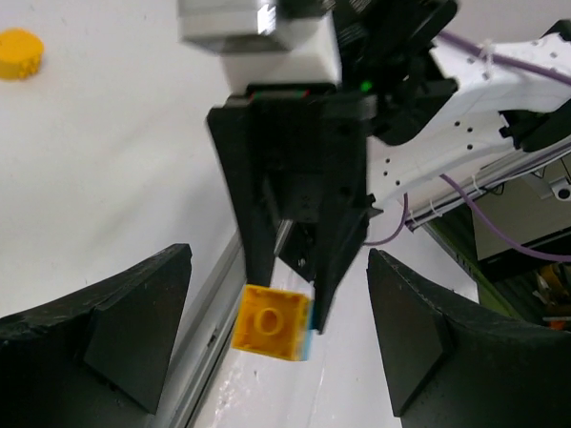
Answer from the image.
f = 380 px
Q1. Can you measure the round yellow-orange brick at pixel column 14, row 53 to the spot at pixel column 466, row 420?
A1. 21.0 in.

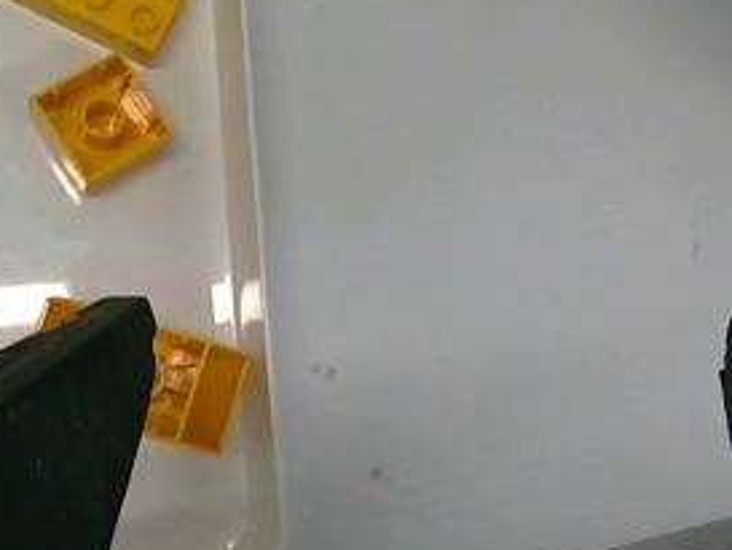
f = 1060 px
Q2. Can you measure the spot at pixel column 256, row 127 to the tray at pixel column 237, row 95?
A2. 1.0 in.

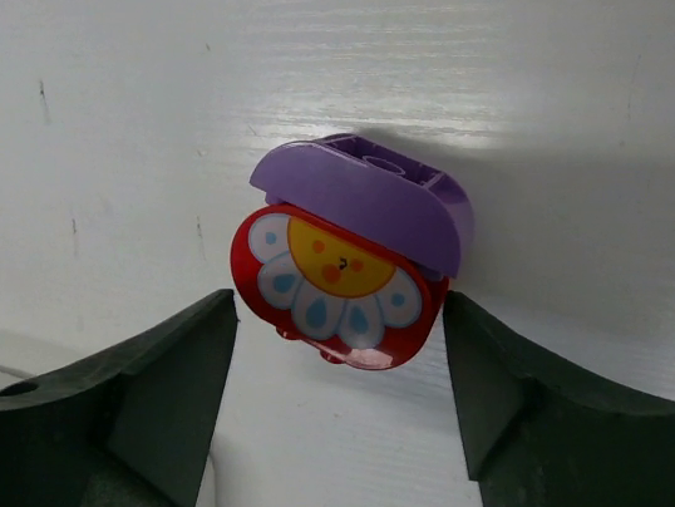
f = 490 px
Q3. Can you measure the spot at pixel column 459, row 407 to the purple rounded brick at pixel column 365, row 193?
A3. 2.3 in.

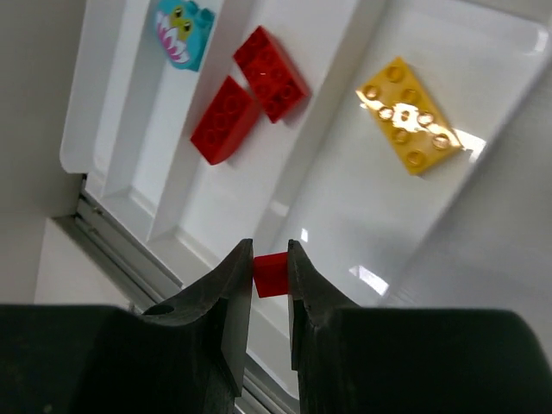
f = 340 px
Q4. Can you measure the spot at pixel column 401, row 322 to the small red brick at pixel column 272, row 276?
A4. 4.3 in.

